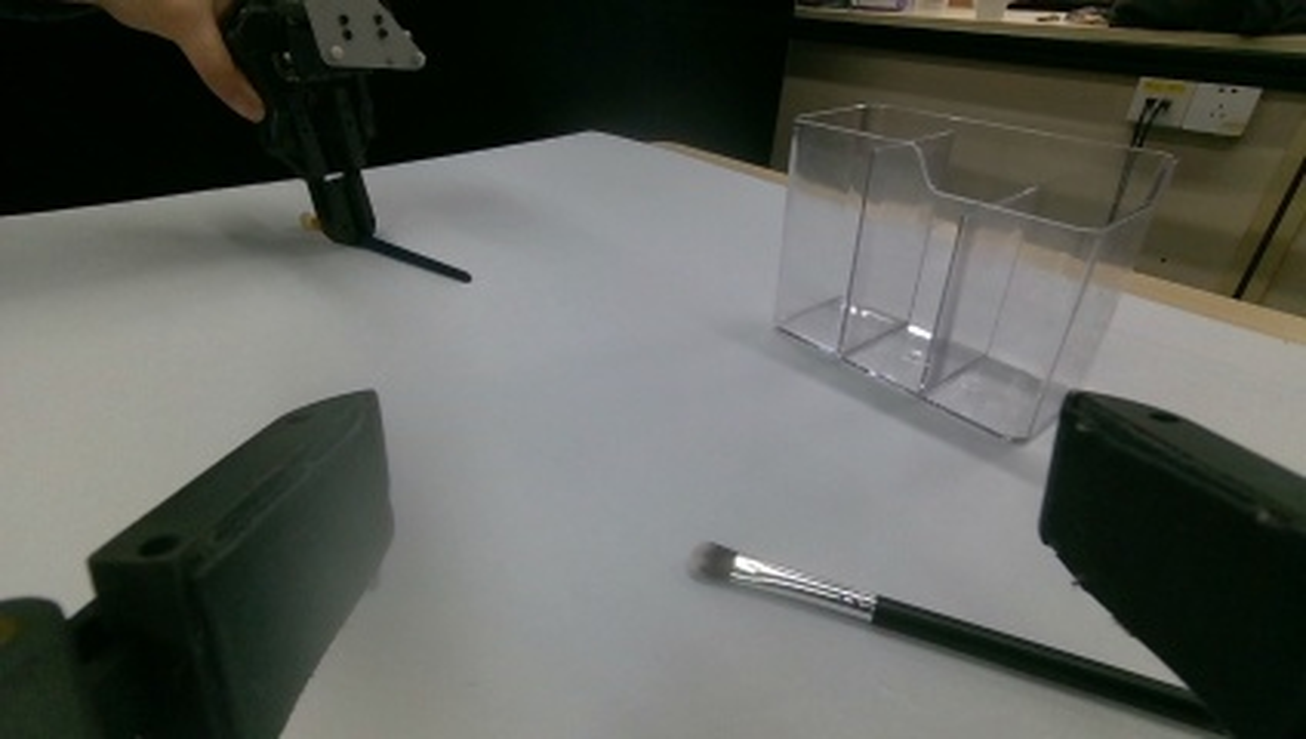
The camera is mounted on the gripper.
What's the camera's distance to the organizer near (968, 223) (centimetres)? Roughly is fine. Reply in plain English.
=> From where the picture was taken, the organizer near (968, 223) is about 23 cm away.
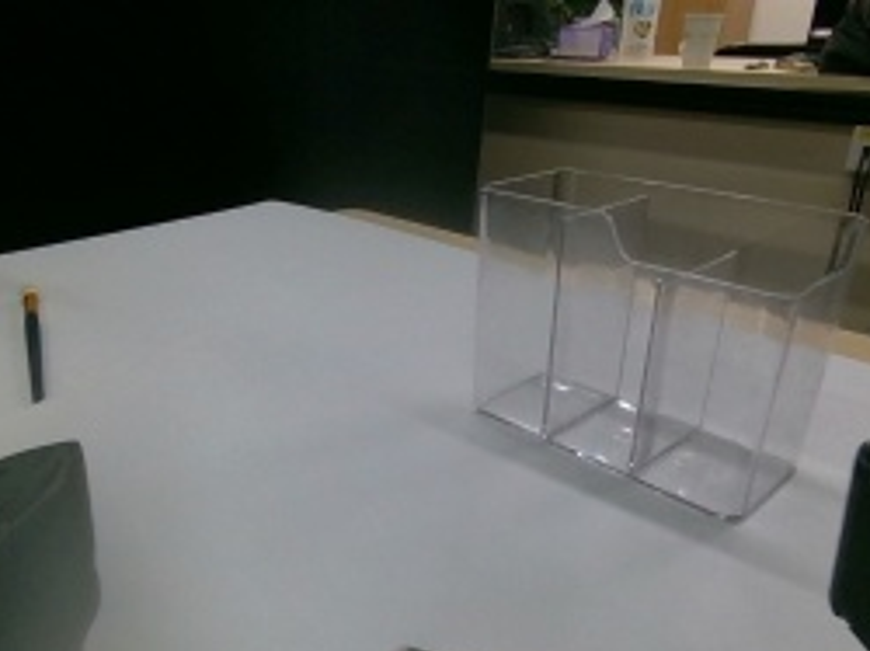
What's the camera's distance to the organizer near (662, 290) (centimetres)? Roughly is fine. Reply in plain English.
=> From where the picture was taken, the organizer near (662, 290) is about 25 cm away.
